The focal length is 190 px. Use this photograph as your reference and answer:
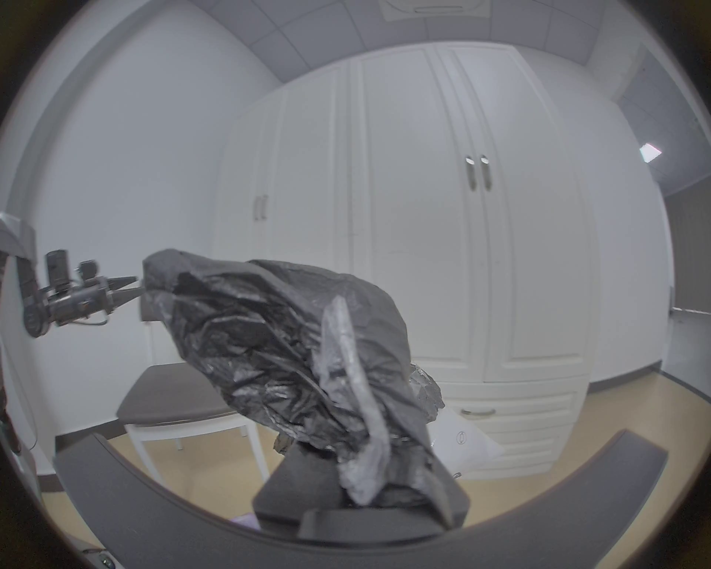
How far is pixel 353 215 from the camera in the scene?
1.912 ft

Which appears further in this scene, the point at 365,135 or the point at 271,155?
the point at 271,155

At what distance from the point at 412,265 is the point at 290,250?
42.8cm

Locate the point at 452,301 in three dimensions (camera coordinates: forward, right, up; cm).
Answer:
(49.0, 26.5, -4.5)

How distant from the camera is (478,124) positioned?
1.425 ft

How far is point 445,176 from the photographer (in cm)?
48.5

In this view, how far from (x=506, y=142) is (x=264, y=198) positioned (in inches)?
35.45

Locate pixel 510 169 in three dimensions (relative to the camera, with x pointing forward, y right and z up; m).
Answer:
(0.415, 0.457, 0.340)

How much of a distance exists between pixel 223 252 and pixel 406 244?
836 mm

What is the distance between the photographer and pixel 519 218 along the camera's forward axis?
1.370ft

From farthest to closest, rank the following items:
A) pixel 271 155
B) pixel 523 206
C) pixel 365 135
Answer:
1. pixel 271 155
2. pixel 365 135
3. pixel 523 206

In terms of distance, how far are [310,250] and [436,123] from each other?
0.60 metres

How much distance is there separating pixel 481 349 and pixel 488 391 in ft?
0.45

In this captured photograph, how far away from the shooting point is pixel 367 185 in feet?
1.86

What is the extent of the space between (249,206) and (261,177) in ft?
0.47

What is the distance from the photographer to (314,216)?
2.068 ft

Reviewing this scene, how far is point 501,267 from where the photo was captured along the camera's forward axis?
1.451 ft

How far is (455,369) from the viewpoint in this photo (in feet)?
1.58

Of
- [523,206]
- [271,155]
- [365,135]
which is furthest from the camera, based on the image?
[271,155]

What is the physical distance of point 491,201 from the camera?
44.4cm

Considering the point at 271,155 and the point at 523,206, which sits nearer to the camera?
the point at 523,206

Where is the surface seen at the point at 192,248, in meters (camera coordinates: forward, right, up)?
(0.917, -0.976, 0.218)
